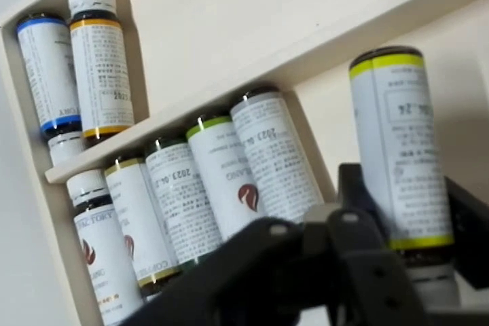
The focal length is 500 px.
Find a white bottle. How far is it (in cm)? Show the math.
Location: (402, 147)
Edge pixels: (364, 186), (442, 173)
Size in the image = √((442 - 364)² + (186 - 173)²) = 79 px
Actual size ≈ 2.3 cm
Distance from the camera = focal length × actual size / size in the image = 500 × 2.3 / 79 = 14.6 cm
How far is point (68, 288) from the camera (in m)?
0.23
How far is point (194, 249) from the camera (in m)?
0.21
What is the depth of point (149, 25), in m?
0.26
